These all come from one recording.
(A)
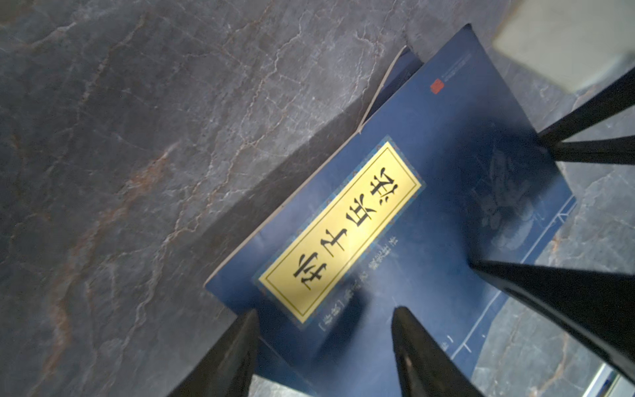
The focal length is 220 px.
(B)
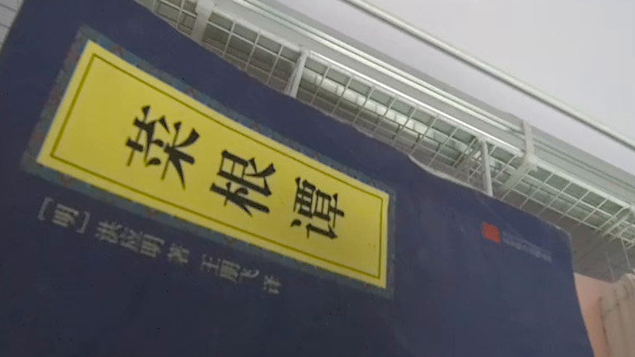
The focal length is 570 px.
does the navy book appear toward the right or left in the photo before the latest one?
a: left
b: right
b
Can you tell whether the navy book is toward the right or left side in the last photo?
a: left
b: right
a
